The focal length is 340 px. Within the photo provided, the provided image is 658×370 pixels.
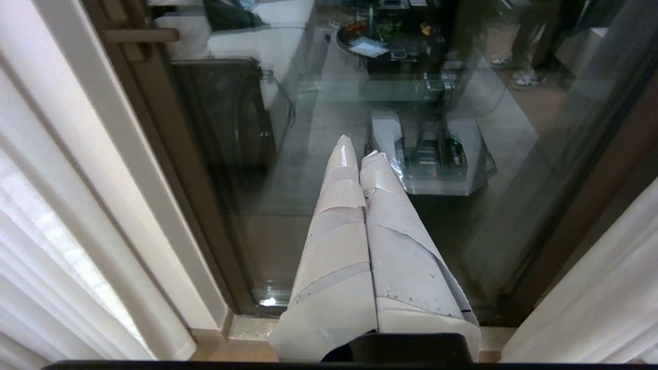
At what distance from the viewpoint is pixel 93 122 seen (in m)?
0.531

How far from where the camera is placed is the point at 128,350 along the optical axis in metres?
0.827

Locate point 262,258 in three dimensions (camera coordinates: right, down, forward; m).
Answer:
(-0.210, 0.189, 0.997)

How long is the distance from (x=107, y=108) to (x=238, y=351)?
0.970m

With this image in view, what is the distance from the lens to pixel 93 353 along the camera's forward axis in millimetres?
827

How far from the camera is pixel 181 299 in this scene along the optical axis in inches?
37.05

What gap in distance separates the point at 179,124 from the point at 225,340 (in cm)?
83.9

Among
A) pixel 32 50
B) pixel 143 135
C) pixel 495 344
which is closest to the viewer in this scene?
pixel 32 50

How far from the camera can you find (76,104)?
0.508 m

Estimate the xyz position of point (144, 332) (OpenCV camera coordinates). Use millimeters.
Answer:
(-471, 342, 827)

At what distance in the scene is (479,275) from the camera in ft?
3.400

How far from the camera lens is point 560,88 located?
1.945 ft

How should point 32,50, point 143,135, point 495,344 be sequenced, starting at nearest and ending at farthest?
point 32,50
point 143,135
point 495,344

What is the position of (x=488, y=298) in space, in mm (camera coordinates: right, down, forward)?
(523, 346, 1120)

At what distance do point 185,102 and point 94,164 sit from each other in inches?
7.61

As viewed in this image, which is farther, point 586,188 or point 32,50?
point 586,188

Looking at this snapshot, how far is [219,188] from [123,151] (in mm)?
236

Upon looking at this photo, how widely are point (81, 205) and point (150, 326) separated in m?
0.434

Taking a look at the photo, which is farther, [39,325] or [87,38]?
[39,325]

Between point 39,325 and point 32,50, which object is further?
point 39,325

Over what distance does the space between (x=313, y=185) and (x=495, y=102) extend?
416 millimetres

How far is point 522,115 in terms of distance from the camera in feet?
2.089

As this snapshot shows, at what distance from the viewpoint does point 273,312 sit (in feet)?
3.982
